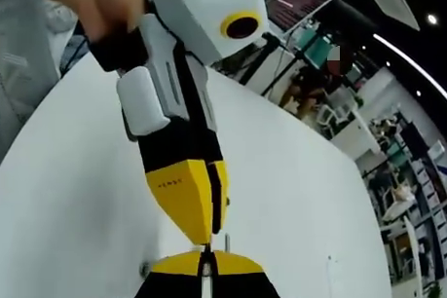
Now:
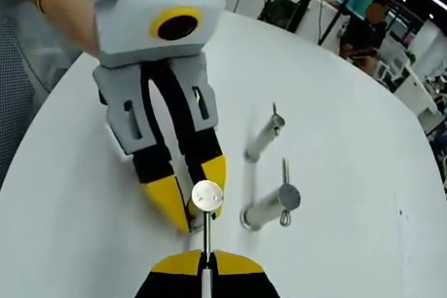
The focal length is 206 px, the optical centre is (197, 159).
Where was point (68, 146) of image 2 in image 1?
[38, 197]
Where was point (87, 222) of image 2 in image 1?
[61, 272]
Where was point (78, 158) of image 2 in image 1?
[48, 211]
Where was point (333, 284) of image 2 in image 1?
out of view
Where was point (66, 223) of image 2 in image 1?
[42, 271]
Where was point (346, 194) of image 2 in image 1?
[276, 246]
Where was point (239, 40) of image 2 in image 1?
hidden
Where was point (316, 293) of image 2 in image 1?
out of view
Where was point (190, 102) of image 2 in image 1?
moved
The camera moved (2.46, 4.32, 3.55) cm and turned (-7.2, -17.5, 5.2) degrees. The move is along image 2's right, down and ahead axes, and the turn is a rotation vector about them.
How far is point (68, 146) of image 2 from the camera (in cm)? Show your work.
Match in image 1: (38, 197)
Lens distortion: too large to triangulate
Estimated depth: about 18.4 cm
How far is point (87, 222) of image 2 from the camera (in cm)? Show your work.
Match in image 1: (61, 272)
Lens distortion: too large to triangulate
Estimated depth: about 15.5 cm
